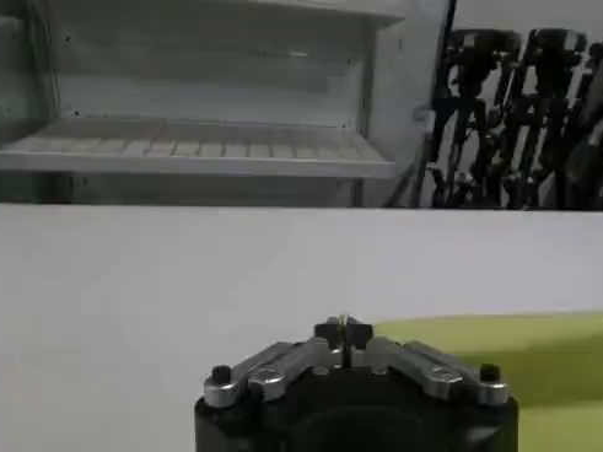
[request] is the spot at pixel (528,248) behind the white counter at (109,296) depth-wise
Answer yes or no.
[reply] Yes
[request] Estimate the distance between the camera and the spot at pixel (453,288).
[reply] Depth: 37.1 cm.
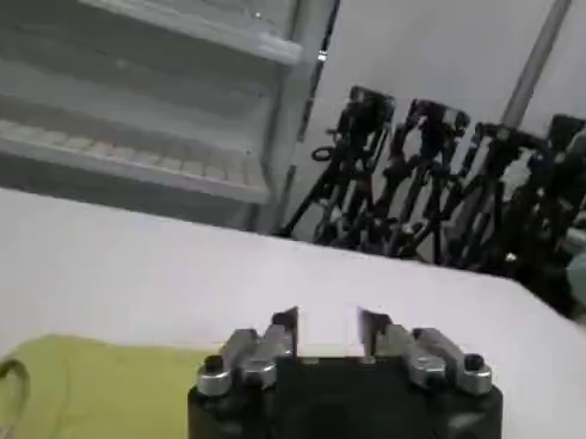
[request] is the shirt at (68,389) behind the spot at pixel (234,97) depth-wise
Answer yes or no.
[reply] No
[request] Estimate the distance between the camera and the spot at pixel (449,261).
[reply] Depth: 141.6 cm.
